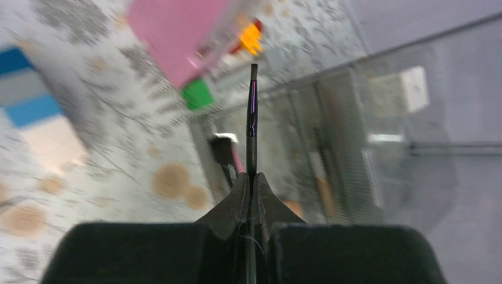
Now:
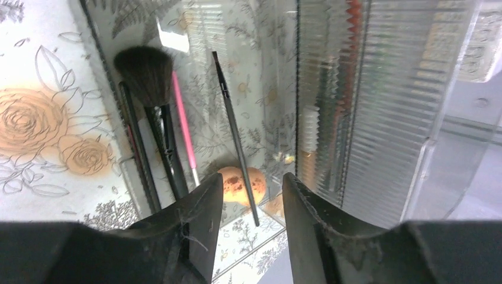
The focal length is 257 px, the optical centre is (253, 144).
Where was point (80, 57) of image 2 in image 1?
[192, 147]
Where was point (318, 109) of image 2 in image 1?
[319, 151]
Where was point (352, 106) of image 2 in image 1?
[331, 143]
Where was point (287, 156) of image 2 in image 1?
hidden
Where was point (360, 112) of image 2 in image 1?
[335, 144]
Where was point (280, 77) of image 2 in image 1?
[296, 139]
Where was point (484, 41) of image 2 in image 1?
[397, 93]
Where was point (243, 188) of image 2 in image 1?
hidden
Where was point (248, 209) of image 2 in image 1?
hidden
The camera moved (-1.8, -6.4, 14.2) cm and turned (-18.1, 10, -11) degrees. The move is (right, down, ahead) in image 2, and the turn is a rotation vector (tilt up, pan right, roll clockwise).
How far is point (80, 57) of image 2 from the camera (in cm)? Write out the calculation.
Same point in image 1: (192, 147)
Lens distortion: small
Corrected for the turn = (192, 147) rotated by (18.1, -10, 11) degrees = (146, 43)
Parallax in x = 146 − 80 = 66 px
Pixels from centre = 146 − 253 = -107 px
Depth = (focal length × move right − pixels from centre × move ahead) ÷ parallax = (257 × (-1.8) − (-107) × 14.2) ÷ 66 = (-462.6 − (-1519.4)) ÷ 66 = 1056.8 ÷ 66 = 16.0 cm
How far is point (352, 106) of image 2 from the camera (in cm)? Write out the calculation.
Same point in image 1: (331, 143)
Lens distortion: small
Corrected for the turn = (331, 143) rotated by (18.1, -10, 11) degrees = (293, 72)
Parallax in x = 293 − 352 = -59 px
Pixels from centre = 293 − 253 = 40 px
Depth = (focal length × move right − pixels from centre × move ahead) ÷ parallax = (257 × (-1.8) − 40 × 14.2) ÷ (-59) = (-462.6 − 568) ÷ (-59) = -1030.6 ÷ (-59) = 17.5 cm
